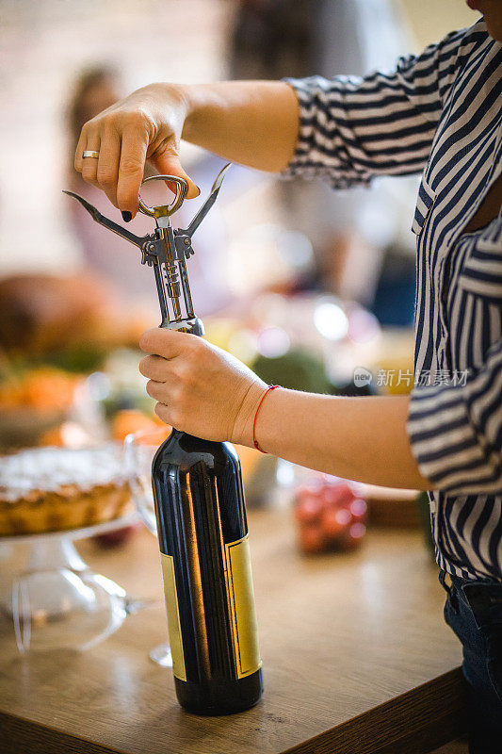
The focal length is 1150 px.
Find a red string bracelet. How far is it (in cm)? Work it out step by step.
Position in the image: (256, 417)
Edges: (256, 449), (271, 385)
Apparent span = √((271 − 256)² + (449 − 385)²) = 66 px
True span ≈ 4.7 cm
Depth = focal length × true span ÷ apparent span = 1150 × 4.7 ÷ 66 = 81.9 cm
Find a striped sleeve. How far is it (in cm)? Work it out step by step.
Position in the image: (373, 118)
Edges: (283, 174), (456, 67)
Apparent span = √((456 − 283)² + (174 − 67)²) = 203 px
True span ≈ 18.8 cm
Depth = focal length × true span ÷ apparent span = 1150 × 18.8 ÷ 203 = 106.5 cm
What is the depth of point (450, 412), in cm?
73.2
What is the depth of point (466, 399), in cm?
72.5
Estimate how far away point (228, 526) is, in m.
0.855
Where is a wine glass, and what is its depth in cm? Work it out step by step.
Position in the image: (145, 496)
Edges: (141, 430), (162, 665)
Apparent span = √((162 − 141)² + (665 − 430)²) = 236 px
True span ≈ 21.5 cm
Depth = focal length × true span ÷ apparent span = 1150 × 21.5 ÷ 236 = 104.8 cm
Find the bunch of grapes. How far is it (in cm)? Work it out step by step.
Position in the image: (330, 516)
Edges: (328, 550), (331, 477)
Apparent span = √((331 − 328)² + (550 − 477)²) = 73 px
True span ≈ 7.9 cm
Depth = focal length × true span ÷ apparent span = 1150 × 7.9 ÷ 73 = 124.5 cm
